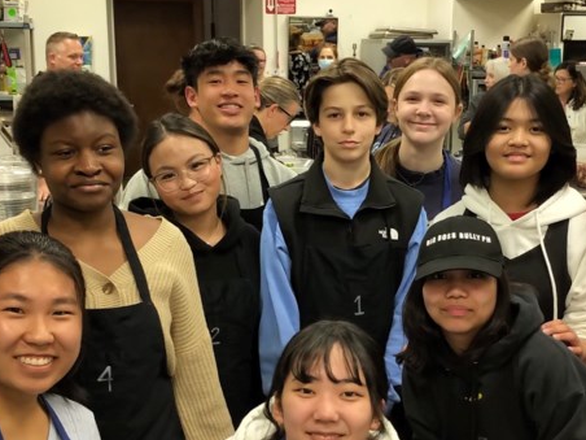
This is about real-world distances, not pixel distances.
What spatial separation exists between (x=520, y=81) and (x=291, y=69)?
5943 mm

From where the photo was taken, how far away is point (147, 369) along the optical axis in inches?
57.9

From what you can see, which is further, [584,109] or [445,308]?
[584,109]

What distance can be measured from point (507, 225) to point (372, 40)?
612cm

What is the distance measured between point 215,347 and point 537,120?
799mm

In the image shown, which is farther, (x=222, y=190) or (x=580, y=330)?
(x=222, y=190)

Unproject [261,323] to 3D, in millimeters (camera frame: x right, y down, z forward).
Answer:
(-67, 221, 1816)

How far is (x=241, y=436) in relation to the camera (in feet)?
4.55

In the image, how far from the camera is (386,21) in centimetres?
789

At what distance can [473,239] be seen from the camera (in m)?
1.40

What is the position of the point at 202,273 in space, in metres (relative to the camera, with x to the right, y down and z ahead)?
(-0.19, 0.11, 1.78)

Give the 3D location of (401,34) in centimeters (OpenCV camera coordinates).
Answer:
(97, -164, 770)

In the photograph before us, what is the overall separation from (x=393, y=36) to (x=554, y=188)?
6071mm

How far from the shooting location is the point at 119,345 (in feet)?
4.73

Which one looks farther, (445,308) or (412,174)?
(412,174)

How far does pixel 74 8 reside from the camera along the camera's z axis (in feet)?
24.0

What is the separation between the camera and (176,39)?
884 cm

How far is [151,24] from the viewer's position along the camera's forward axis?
871cm

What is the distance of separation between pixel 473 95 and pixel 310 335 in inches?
231

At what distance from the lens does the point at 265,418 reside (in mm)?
1413

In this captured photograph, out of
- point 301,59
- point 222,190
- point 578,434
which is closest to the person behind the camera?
point 578,434

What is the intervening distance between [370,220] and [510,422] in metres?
0.58

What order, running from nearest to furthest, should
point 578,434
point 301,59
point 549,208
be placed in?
1. point 578,434
2. point 549,208
3. point 301,59
